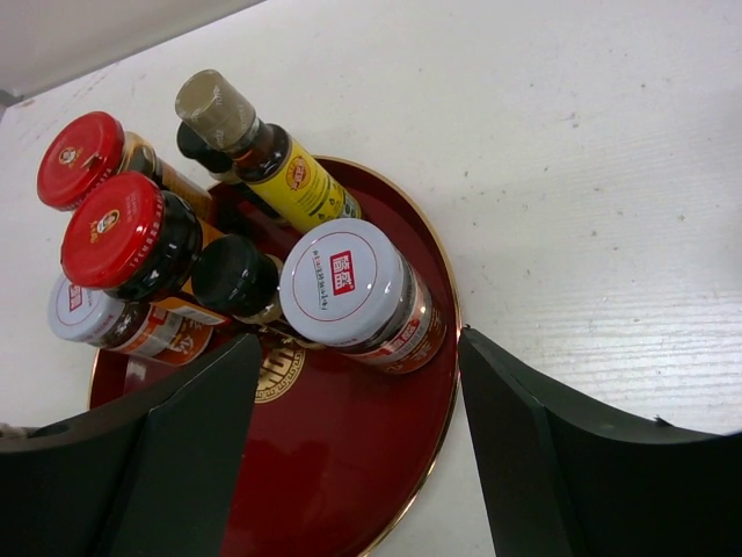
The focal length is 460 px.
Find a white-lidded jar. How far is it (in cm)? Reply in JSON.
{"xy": [354, 296], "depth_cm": 20.6}
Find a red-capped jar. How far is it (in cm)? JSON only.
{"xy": [135, 240], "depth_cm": 22.1}
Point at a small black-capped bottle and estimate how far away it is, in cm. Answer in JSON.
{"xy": [235, 279], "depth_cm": 22.5}
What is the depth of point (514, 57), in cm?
33.6
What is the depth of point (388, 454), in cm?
27.2
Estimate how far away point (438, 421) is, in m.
0.258
